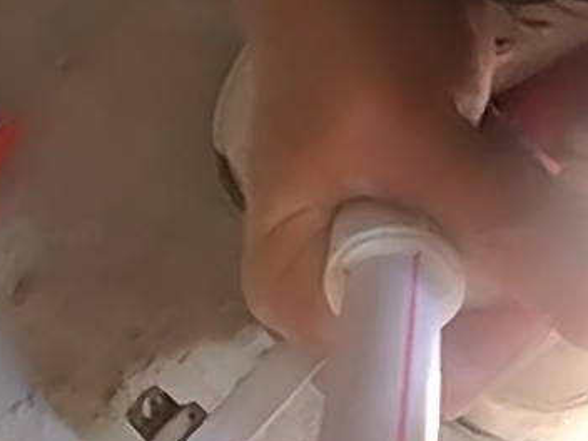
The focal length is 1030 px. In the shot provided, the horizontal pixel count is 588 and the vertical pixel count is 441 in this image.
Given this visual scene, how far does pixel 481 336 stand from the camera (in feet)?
0.79

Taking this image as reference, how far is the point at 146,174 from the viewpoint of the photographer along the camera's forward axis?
0.54 m

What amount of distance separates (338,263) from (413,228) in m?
0.02

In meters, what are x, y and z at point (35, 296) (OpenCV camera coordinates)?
(-0.128, 0.037, 0.503)

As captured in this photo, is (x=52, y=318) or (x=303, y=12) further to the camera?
(x=52, y=318)

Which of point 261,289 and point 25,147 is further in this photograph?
point 25,147

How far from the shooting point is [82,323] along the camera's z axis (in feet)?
1.65

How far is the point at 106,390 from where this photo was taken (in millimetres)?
498

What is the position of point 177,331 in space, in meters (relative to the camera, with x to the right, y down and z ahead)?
(-0.057, 0.055, 0.511)

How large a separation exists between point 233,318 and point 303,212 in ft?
0.92

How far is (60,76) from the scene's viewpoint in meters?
0.54

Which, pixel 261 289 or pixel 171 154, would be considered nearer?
pixel 261 289

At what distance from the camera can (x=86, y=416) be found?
1.615ft

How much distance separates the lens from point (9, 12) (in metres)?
0.54

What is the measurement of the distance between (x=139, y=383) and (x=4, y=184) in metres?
0.12

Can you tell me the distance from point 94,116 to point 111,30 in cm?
4.9

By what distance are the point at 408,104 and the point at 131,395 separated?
31.5 cm

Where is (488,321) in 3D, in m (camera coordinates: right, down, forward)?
(0.043, 0.023, 0.241)

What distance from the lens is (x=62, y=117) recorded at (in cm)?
53.3

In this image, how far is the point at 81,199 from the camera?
526 mm

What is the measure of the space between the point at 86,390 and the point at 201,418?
107mm
